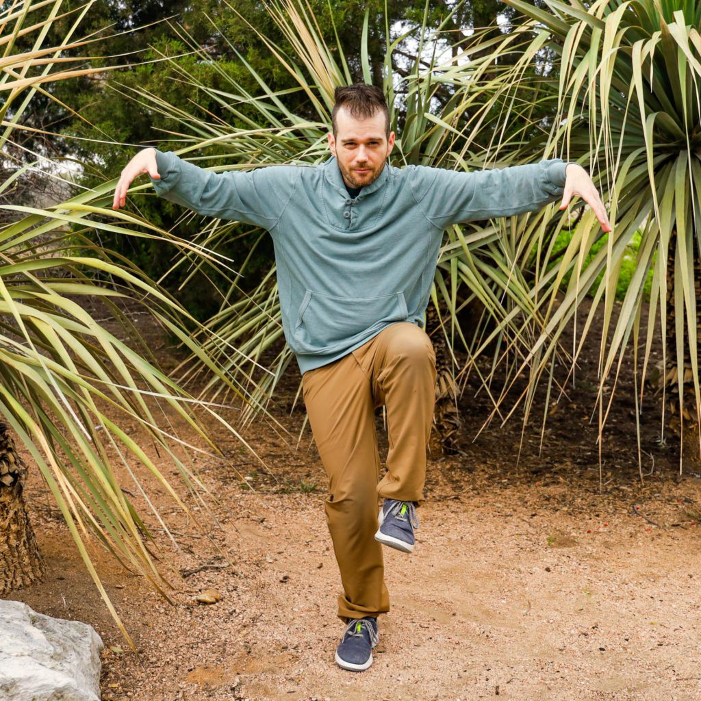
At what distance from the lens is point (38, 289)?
102 inches

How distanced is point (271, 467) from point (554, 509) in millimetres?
1484

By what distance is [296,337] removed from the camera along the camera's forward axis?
107 inches

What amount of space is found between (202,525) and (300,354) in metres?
1.40

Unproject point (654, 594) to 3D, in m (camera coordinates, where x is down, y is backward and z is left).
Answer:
(0.93, -3.30, -1.16)

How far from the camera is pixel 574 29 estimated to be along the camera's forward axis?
11.0ft

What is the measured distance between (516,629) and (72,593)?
5.00 feet

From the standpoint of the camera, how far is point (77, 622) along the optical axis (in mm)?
2539

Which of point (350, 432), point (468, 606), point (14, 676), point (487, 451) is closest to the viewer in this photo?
point (14, 676)

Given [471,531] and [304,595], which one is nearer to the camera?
[304,595]

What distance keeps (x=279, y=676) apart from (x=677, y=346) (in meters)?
2.07

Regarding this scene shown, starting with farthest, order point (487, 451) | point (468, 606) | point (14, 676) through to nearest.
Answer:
1. point (487, 451)
2. point (468, 606)
3. point (14, 676)

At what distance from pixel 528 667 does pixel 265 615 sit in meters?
0.92

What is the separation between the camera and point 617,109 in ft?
13.2

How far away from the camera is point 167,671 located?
264 centimetres

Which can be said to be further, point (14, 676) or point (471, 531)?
point (471, 531)

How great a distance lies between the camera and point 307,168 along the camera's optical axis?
2.76m

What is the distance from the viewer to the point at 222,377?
8.14 ft

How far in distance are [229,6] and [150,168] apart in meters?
2.25

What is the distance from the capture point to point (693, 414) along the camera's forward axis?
14.2ft

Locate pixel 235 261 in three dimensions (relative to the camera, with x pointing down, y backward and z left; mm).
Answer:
(-532, -5215, 689)

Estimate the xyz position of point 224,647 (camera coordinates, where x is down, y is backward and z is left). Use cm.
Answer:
(96, -281, 41)
